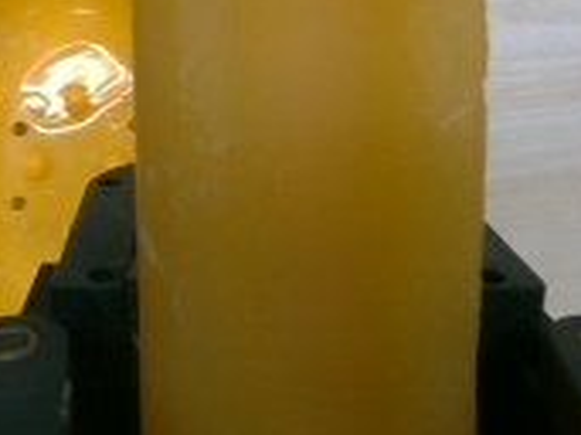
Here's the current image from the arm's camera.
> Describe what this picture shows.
A smooth, translucent amber-yellow object fills the middle of the view between black gripper parts, with a shiny yellow surface with small holes on the left and a pale surface on the right.
> Give the depth of point column 242, row 90 relative to the camera.
about 6.2 centimetres
> Find the distance between point column 283, row 5 and the camera.
about 6.1 centimetres
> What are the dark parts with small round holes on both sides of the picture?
Parts of the gripper
> Is distance camera to point column 446, row 171 smaller than 3.9 centimetres?
no
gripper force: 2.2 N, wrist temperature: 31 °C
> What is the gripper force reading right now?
The gripper force reads 2.2 N.
> Let me know whether the translucent amber-yellow plastic block at column 307, row 171 is farther from the camera than 4 centimetres.
yes
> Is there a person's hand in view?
No, there isn't.
